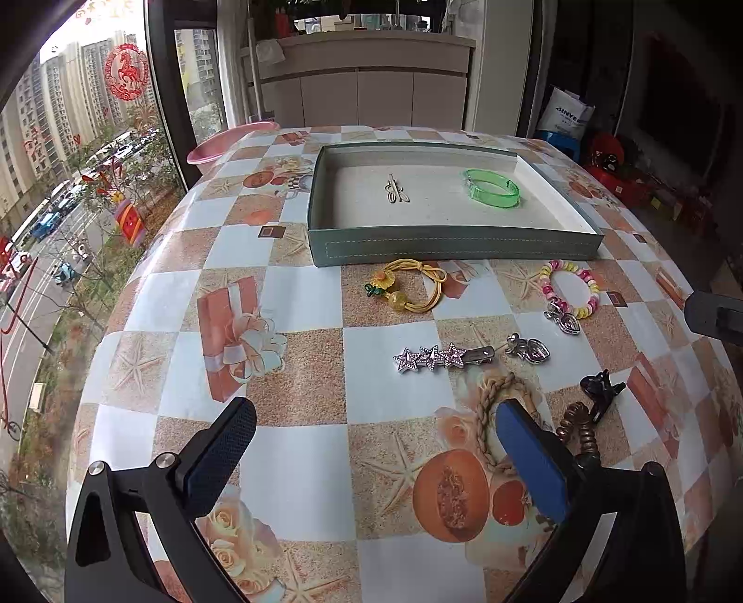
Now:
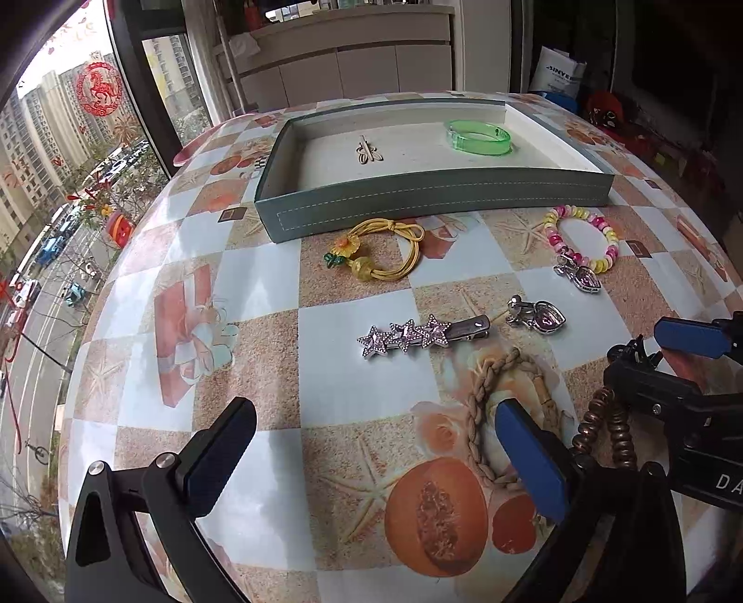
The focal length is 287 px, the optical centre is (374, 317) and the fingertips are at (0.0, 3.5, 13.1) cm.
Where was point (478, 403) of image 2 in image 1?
[484, 409]
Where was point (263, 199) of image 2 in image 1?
[314, 229]
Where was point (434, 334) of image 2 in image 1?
[454, 358]
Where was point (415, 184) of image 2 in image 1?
[440, 234]
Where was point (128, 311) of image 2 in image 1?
[166, 308]
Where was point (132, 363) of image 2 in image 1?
[174, 358]
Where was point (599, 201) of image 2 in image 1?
[588, 255]
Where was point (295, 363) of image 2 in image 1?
[341, 372]
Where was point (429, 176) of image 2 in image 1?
[451, 229]
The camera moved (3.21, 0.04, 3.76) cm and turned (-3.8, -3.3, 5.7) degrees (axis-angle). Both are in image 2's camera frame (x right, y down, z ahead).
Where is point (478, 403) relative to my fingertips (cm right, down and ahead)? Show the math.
Match in image 1: (484, 409)
Lens distortion: too large to triangulate
Depth ≈ 11.3 cm
Right of the camera ≈ 4.4 cm
Down from the camera ≈ 3.7 cm
From the fingertips = (right, down, depth) - fingertips = (4.4, 3.7, 11.3) - (0.0, 3.5, 13.1) = (4.4, 0.2, -1.8) cm
Between the fingers? maybe
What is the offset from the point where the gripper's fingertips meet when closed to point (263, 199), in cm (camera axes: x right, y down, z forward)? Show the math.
Match in image 1: (314, 229)
Lens distortion: too large to triangulate
Depth ≈ 15.9 cm
Right of the camera ≈ -7.0 cm
Down from the camera ≈ -7.4 cm
From the fingertips = (right, down, depth) - fingertips = (-7.0, -7.4, 15.9) - (0.0, 3.5, 13.1) = (-7.0, -10.9, 2.8) cm
Between the fingers? no
